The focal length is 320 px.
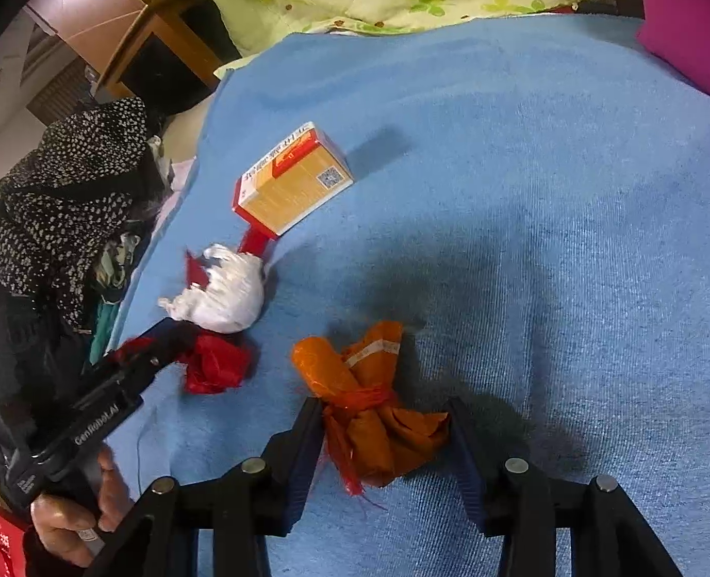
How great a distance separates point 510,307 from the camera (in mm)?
124

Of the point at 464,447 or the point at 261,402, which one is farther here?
the point at 261,402

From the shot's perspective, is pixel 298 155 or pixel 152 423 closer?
pixel 298 155

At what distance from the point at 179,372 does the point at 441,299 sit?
0.736ft

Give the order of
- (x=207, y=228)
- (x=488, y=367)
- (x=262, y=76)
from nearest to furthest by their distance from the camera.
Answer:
1. (x=488, y=367)
2. (x=207, y=228)
3. (x=262, y=76)

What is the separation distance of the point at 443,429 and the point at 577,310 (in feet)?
0.242

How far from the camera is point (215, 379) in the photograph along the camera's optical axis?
0.591ft

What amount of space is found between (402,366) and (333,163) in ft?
0.487

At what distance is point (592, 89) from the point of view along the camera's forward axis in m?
0.158

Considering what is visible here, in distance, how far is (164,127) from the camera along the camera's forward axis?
0.696 m

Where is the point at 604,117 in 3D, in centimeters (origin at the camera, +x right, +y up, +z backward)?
(16.2, 12.3, -14.1)

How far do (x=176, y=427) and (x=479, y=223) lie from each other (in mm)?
261

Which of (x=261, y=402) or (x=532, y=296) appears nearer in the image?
(x=532, y=296)

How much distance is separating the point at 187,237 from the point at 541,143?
1.279 ft

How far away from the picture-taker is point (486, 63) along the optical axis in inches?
9.18

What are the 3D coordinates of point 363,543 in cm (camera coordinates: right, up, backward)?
(0.2, -11.0, -10.6)

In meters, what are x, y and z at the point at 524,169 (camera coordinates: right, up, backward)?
(0.095, 0.071, -0.155)

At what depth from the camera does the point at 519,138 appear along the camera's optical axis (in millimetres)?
168

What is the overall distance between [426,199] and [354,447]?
14.3 centimetres

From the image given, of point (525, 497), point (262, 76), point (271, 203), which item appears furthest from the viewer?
point (262, 76)

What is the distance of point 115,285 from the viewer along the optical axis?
0.443 meters

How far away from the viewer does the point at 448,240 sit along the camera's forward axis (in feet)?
0.521

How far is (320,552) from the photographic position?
112 mm
